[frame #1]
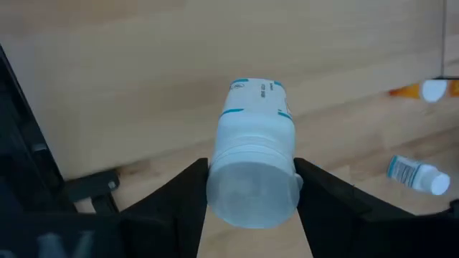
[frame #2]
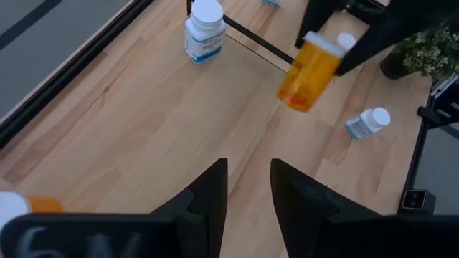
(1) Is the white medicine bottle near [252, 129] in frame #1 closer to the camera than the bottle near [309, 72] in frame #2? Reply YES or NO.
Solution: YES
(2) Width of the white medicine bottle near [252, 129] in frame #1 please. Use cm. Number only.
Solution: 3.3
